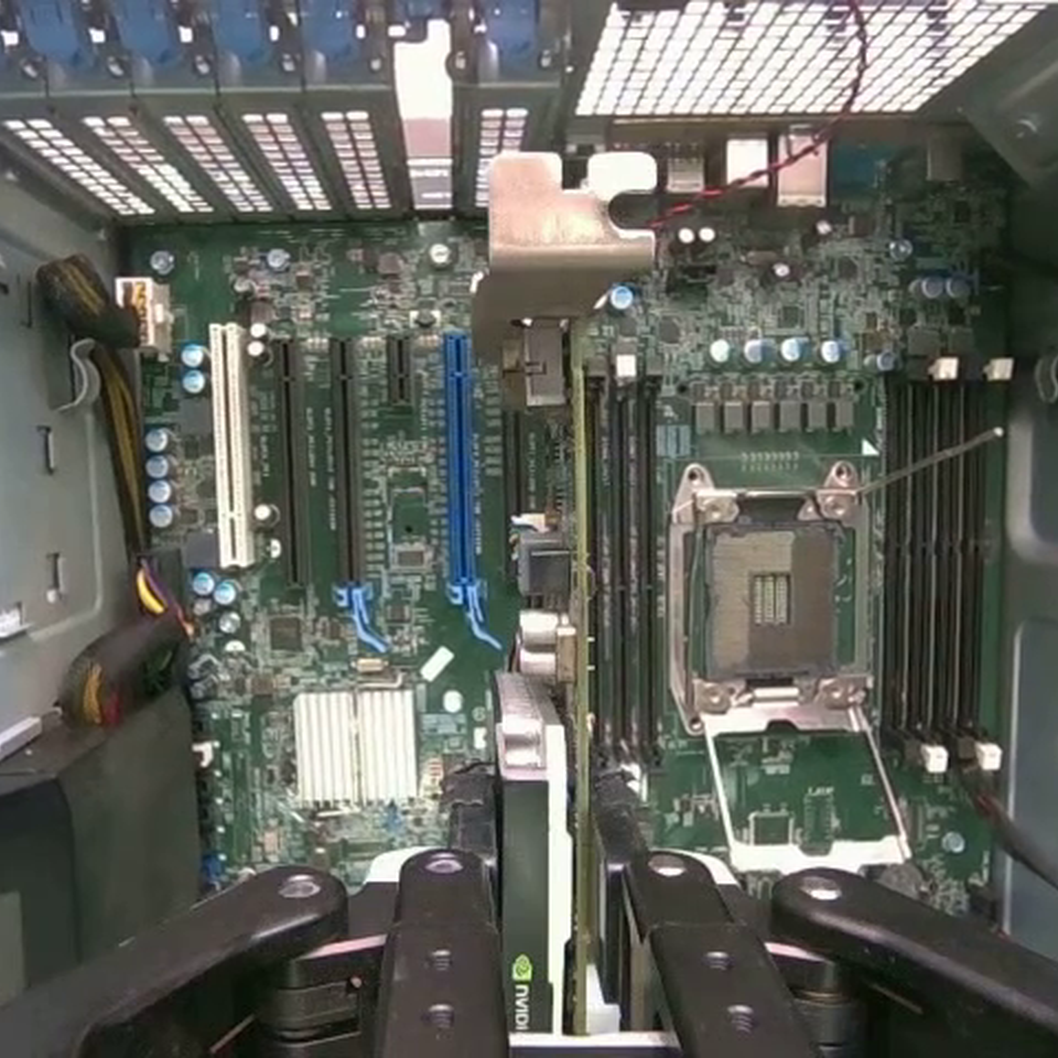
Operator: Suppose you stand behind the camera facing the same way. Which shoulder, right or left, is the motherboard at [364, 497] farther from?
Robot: right
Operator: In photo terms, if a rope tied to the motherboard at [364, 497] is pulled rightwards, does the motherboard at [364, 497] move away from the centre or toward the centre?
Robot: toward the centre
